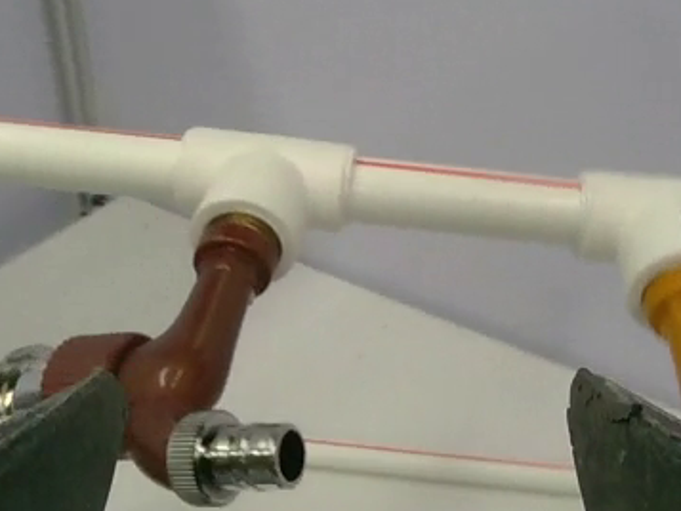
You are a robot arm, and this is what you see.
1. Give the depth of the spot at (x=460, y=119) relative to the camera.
72.2 cm from the camera.
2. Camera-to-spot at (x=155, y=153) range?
Roughly 28.2 cm from the viewpoint.
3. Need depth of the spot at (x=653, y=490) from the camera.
Somewhere near 10.6 cm.
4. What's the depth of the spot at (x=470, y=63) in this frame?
I'd estimate 69.1 cm.
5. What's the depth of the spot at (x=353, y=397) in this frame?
72.7 cm from the camera.
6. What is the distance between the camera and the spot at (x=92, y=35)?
Close to 91.9 cm.
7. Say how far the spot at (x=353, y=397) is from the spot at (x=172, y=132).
The distance is about 41.1 cm.
